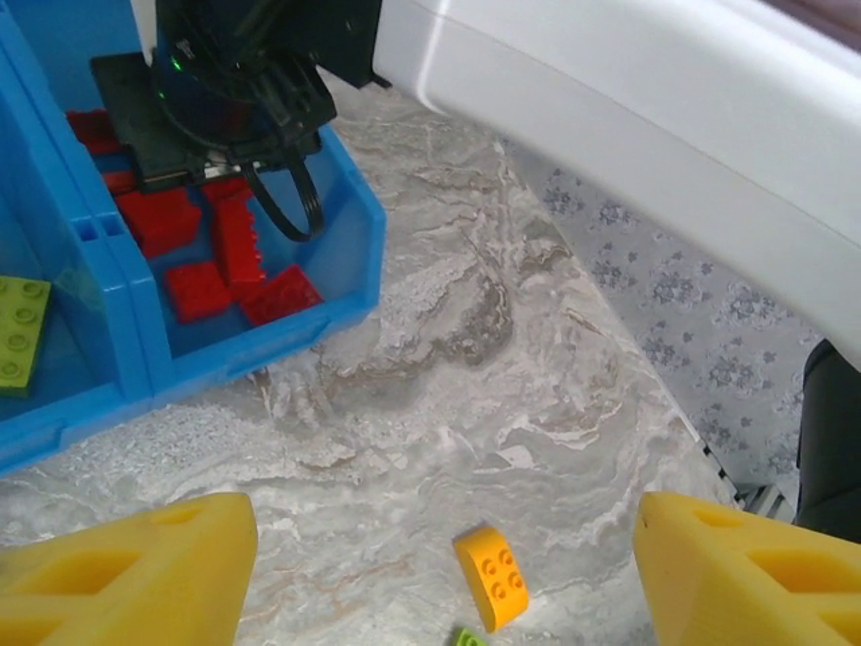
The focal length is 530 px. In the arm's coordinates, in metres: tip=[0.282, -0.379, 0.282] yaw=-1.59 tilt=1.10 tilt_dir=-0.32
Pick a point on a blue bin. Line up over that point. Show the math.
Blue bin: pixel (163, 362)
Spot straight below the gripper: (204, 615)
Gap right in the image: about -0.056 m
Gap up in the image: about 0.106 m
Image right, in the arm's axes = (cos(yaw), sin(yaw)) = (cos(-1.59), sin(-1.59)) = (-0.019, -1.000)
Image up, in the arm's axes = (-sin(yaw), cos(yaw)) = (1.000, -0.019)
Move = gap right * image right + gap up * image up = -0.056 * (-0.019, -1.000) + 0.106 * (1.000, -0.019) = (0.107, 0.054) m
Target = tip + move = (0.282, -0.379) + (0.107, 0.054) = (0.389, -0.325) m
Length of the move = sqrt(0.107^2 + 0.054^2) = 0.120 m
Lined up before moving (within 0.02 m)? 0.120 >= 0.02, so no
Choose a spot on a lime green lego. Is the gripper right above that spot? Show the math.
Lime green lego: pixel (22, 296)
Spot straight below the gripper: (204, 615)
Gap right in the image: about -0.135 m
Gap up in the image: about 0.147 m
Image right, in the arm's axes = (cos(yaw), sin(yaw)) = (cos(-1.59), sin(-1.59)) = (-0.019, -1.000)
Image up, in the arm's axes = (-sin(yaw), cos(yaw)) = (1.000, -0.019)
Move = gap right * image right + gap up * image up = -0.135 * (-0.019, -1.000) + 0.147 * (1.000, -0.019) = (0.150, 0.132) m
Target = tip + move = (0.282, -0.379) + (0.150, 0.132) = (0.432, -0.247) m
Length of the move = sqrt(0.150^2 + 0.132^2) = 0.200 m
Lined up (within 0.02 m)? 0.200 >= 0.02, so no
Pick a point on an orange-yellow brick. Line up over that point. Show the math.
Orange-yellow brick: pixel (486, 557)
Spot straight below the gripper: (204, 615)
Gap right in the image: about 0.173 m
Gap up in the image: about 0.041 m
Image right, in the arm's axes = (cos(yaw), sin(yaw)) = (cos(-1.59), sin(-1.59)) = (-0.019, -1.000)
Image up, in the arm's axes = (-sin(yaw), cos(yaw)) = (1.000, -0.019)
Move = gap right * image right + gap up * image up = 0.173 * (-0.019, -1.000) + 0.041 * (1.000, -0.019) = (0.038, -0.174) m
Target = tip + move = (0.282, -0.379) + (0.038, -0.174) = (0.320, -0.553) m
Length of the move = sqrt(0.038^2 + (-0.174)^2) = 0.178 m
Lined up before moving (within 0.02 m)? 0.178 >= 0.02, so no
